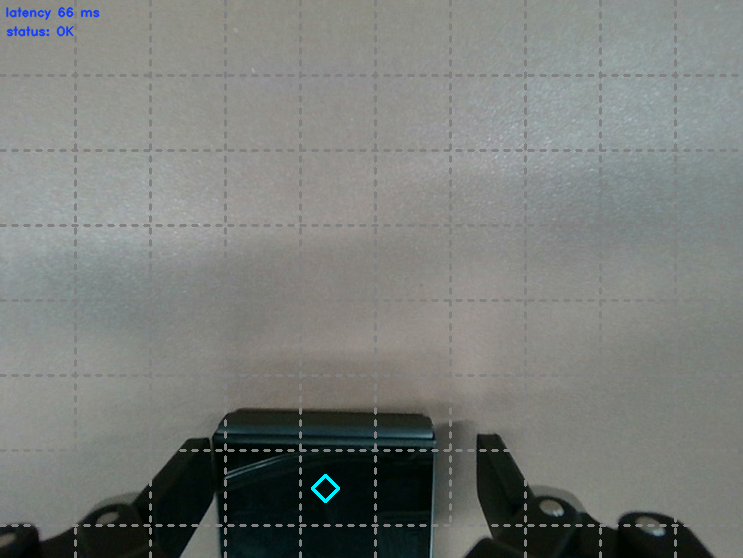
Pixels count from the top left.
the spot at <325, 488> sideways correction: 5 mm left.
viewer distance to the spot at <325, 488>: 142 mm.
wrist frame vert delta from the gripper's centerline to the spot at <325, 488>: 4 mm down.
